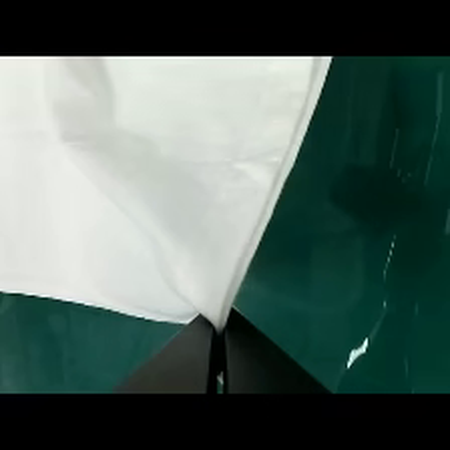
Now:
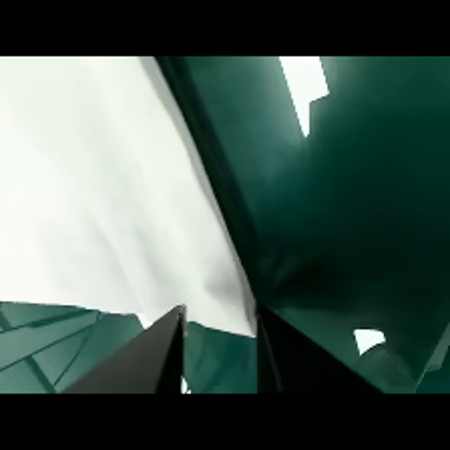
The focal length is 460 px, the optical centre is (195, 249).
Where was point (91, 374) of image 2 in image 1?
on the gripper
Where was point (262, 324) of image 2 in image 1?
on the gripper
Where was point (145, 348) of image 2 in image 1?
on the gripper
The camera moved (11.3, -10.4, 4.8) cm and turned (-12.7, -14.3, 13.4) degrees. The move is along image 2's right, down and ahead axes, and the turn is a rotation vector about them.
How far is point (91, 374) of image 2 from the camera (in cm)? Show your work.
In image 1: it moves with the camera, so can't triangulate
Depth ≈ 11.0 cm
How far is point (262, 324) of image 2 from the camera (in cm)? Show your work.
In image 1: it moves with the camera, so can't triangulate
Depth ≈ 15.7 cm
